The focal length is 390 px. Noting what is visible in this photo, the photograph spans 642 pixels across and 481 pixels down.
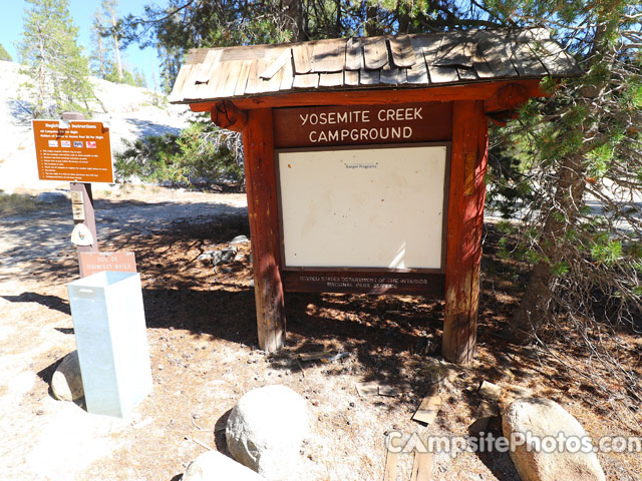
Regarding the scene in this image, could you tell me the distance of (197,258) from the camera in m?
7.20

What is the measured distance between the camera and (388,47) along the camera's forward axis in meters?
3.40

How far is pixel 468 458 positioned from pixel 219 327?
3.01 m

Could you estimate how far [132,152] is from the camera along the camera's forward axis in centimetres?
573

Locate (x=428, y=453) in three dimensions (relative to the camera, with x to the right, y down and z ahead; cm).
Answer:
(80, 159, 295)

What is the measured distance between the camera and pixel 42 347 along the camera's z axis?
14.0 feet

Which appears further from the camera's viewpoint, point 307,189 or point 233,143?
point 233,143

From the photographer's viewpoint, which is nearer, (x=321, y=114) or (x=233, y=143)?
(x=321, y=114)

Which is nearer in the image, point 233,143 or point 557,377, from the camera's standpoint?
point 557,377

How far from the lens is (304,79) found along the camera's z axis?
3199 millimetres

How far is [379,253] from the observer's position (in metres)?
3.90

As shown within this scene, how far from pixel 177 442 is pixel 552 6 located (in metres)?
4.39

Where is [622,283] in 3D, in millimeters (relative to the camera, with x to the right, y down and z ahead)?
(2768, 391, 3665)

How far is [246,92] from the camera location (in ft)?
10.6

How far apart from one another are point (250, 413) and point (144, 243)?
647cm

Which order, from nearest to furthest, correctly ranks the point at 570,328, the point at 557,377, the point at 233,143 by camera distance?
the point at 557,377
the point at 570,328
the point at 233,143

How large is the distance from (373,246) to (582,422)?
223 centimetres

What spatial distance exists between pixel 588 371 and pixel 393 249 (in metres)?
2.22

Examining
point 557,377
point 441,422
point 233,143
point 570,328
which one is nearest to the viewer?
point 441,422

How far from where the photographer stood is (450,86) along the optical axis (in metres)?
3.22

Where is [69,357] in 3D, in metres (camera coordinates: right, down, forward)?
(-2.31, 1.07, 3.55)

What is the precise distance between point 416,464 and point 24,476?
107 inches

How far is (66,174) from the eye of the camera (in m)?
4.29
